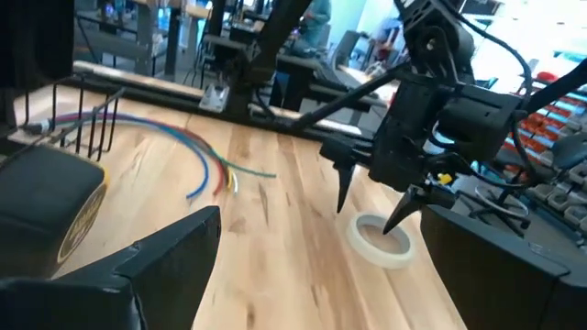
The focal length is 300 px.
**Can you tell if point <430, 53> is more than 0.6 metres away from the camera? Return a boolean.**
false

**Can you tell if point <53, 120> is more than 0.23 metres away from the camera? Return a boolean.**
true

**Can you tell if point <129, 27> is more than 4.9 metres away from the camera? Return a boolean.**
false

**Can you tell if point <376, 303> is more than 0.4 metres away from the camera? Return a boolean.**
false

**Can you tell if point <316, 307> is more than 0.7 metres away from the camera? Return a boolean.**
false

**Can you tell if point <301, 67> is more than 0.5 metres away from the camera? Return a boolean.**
true

